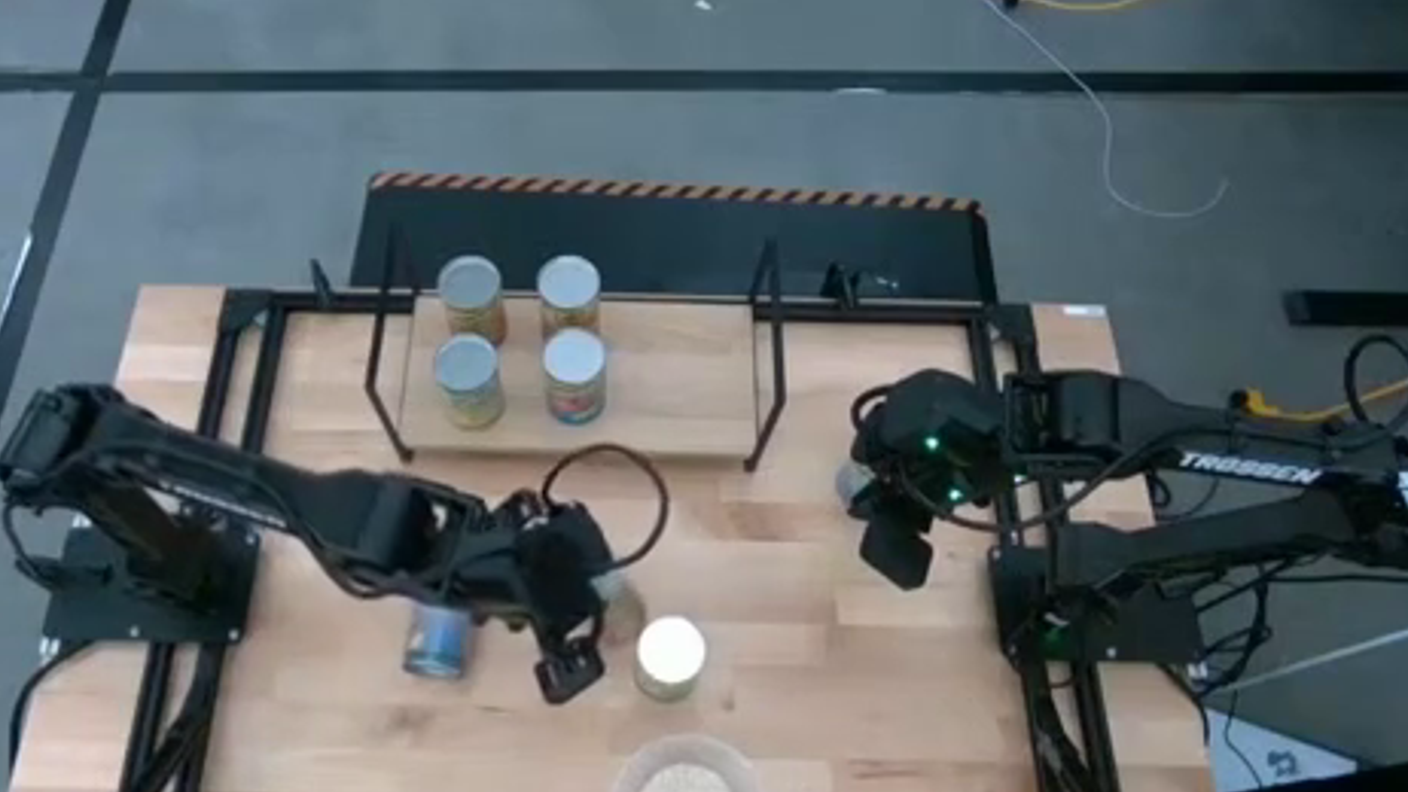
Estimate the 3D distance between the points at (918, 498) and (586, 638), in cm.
30.8
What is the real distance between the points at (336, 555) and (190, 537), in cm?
33.3
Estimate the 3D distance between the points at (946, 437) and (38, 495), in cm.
64.6
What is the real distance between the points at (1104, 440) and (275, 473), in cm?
57.3
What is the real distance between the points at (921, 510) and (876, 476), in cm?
6.8
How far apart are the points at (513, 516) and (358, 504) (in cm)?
18.7
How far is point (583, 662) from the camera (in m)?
0.737
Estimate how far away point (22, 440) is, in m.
0.672
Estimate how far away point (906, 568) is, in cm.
80.0
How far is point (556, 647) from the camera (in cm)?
75.3
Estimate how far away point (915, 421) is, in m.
0.725
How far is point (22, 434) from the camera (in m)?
0.674
